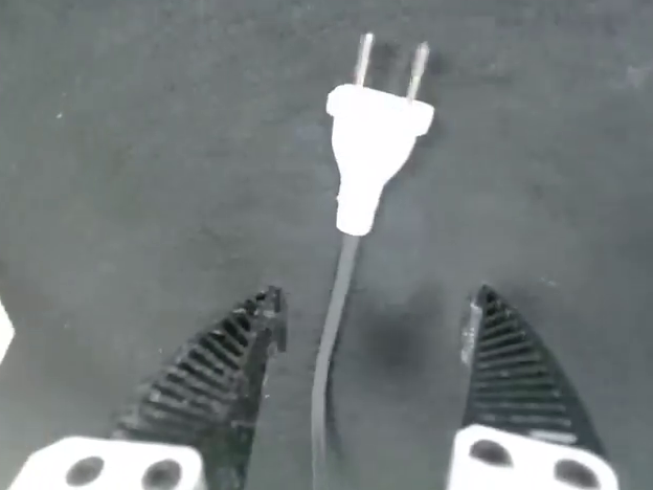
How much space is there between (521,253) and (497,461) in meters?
0.077

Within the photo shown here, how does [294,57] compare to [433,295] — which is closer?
[294,57]

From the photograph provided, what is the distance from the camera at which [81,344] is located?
0.600 ft

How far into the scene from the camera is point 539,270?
14.3 cm

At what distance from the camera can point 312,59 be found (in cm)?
12.3

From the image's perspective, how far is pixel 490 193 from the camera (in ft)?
0.438

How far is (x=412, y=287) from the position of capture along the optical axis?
0.495 ft

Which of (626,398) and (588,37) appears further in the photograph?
(626,398)

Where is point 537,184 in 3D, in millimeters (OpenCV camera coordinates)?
(58, -16, 131)

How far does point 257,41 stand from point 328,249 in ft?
0.206

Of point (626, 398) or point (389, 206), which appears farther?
point (626, 398)

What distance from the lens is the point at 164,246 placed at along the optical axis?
156 millimetres

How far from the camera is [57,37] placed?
0.421 feet

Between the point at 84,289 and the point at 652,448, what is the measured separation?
210mm

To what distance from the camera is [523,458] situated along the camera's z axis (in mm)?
74

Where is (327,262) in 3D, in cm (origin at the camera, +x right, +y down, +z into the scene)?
(0.0, 0.5, 15.1)

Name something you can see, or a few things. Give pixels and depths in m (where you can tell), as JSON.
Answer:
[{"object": "black table", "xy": [119, 119], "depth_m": 0.137}, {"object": "white two-prong plug", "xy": [377, 128], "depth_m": 0.125}, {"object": "cord", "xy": [333, 307]}]

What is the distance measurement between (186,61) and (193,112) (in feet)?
0.044
